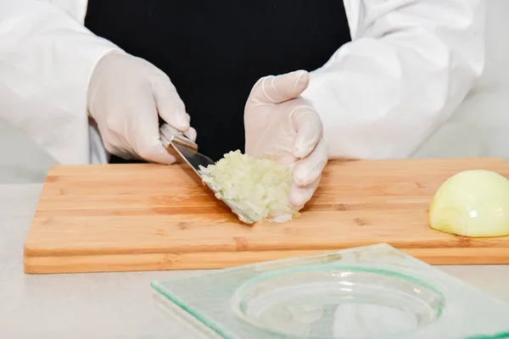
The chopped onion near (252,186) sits 39.7 inches from the camera.
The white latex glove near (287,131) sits 43.5 inches from the camera.
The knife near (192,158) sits 42.8 inches from the camera.
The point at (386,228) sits 38.4 inches from the camera.
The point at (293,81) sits 41.7 inches from the camera.
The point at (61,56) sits 49.2 inches from the camera.
